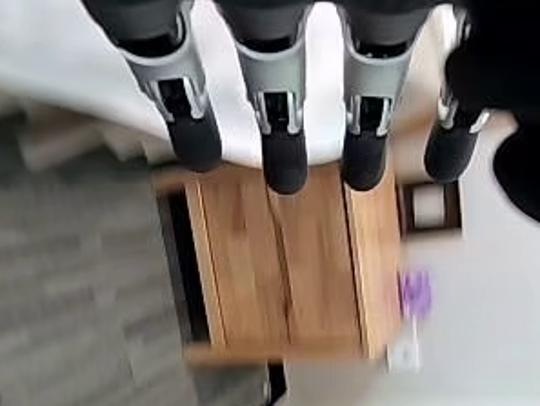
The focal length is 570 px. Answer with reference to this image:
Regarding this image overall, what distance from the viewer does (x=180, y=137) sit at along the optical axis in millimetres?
171

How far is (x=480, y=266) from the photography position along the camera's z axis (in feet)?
4.009

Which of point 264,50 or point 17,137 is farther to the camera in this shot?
point 17,137

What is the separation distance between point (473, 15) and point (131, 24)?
0.072 m

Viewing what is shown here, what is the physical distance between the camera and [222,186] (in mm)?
1100

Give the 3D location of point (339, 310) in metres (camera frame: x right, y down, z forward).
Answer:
(0.123, 0.192, 1.007)

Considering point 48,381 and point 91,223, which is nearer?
point 48,381

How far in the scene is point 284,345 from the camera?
1.067 meters

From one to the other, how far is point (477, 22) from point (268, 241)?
1.003 meters

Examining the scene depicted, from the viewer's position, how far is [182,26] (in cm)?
13.0

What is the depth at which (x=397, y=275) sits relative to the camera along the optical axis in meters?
1.210

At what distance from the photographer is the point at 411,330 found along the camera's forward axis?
1.310m

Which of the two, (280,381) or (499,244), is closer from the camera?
(499,244)

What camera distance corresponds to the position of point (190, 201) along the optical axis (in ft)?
3.719

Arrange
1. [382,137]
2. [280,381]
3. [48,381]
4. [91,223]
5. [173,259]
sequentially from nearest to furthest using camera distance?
[382,137]
[48,381]
[91,223]
[173,259]
[280,381]

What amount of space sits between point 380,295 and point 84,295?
1.707 ft

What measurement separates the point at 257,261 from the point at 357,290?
20.2 centimetres

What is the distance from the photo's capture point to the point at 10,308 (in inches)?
33.51

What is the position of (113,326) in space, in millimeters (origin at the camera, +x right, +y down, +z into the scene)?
(-265, 215, 1013)

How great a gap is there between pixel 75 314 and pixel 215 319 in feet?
0.895

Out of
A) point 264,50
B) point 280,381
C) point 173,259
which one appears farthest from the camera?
point 280,381

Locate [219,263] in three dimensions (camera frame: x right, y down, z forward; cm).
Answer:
(-9.6, 11.7, 111.6)

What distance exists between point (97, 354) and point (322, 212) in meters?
0.446
